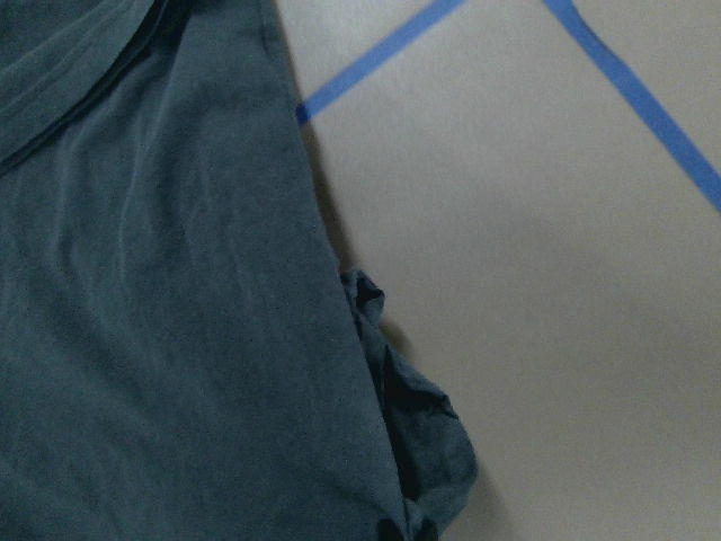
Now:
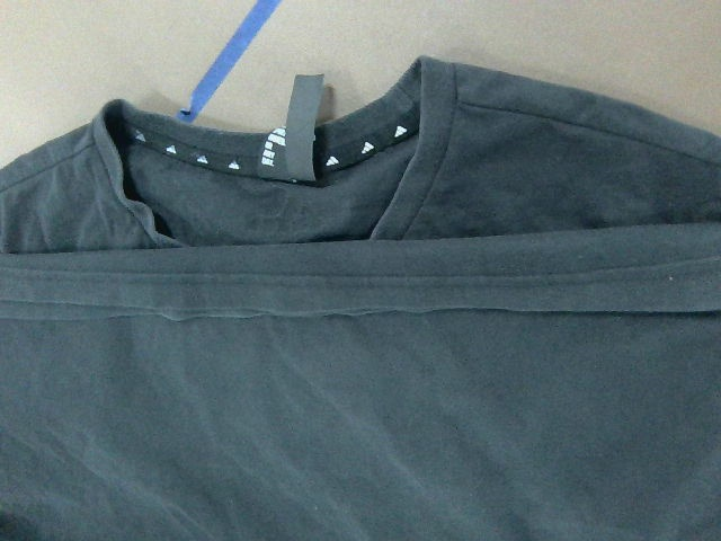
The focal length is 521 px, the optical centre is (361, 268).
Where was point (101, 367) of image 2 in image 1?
out of view
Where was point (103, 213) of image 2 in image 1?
out of view
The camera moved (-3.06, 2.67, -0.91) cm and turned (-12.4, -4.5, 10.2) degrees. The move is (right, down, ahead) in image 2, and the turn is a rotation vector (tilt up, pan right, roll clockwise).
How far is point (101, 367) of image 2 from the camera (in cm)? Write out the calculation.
In image 1: out of view, so can't triangulate
Depth ≈ 33.7 cm
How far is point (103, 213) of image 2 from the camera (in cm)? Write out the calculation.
In image 1: out of view, so can't triangulate
Depth ≈ 31.2 cm
